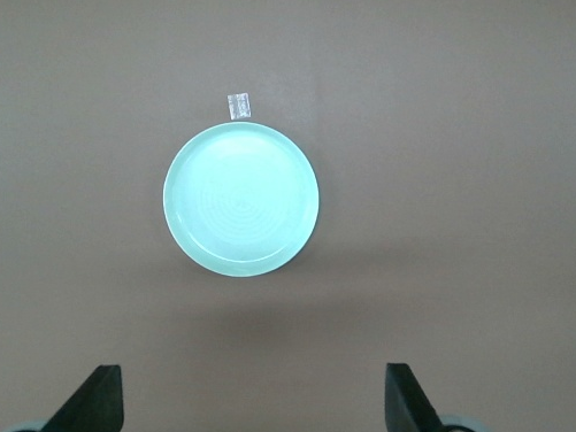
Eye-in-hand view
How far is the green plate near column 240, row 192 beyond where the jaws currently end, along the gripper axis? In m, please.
0.383 m
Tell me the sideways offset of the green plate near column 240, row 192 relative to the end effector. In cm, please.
4.0 cm left
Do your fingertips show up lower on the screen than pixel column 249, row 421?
no
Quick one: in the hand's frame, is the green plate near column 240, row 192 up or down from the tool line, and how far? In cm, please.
4.5 cm up
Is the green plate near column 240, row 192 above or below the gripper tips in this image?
above
